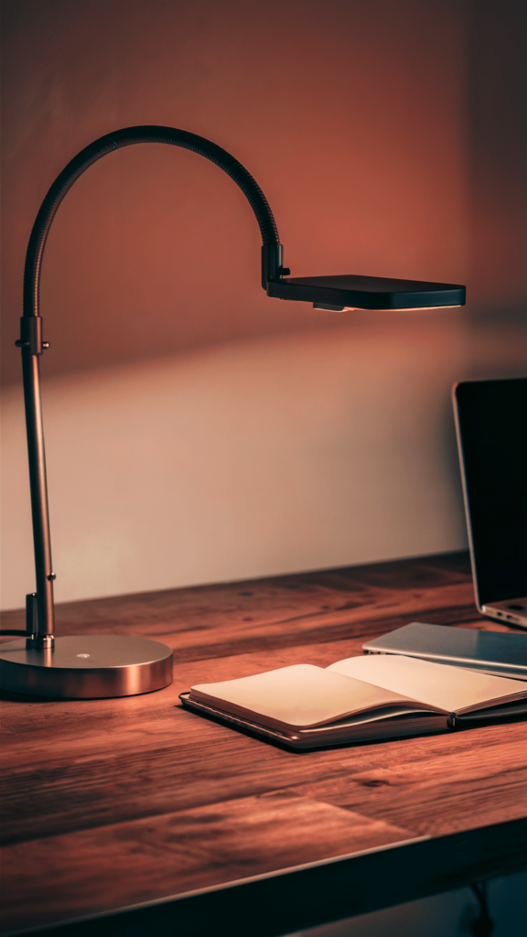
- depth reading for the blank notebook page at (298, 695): 1139 mm
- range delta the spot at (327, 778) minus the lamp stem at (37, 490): -201 mm
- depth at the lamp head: 1103 mm
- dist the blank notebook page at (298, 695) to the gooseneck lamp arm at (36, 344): 366 mm
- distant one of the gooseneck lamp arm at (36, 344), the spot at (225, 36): the spot at (225, 36)
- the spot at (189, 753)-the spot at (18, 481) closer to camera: the spot at (189, 753)
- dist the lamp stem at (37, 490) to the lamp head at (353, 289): 327 mm
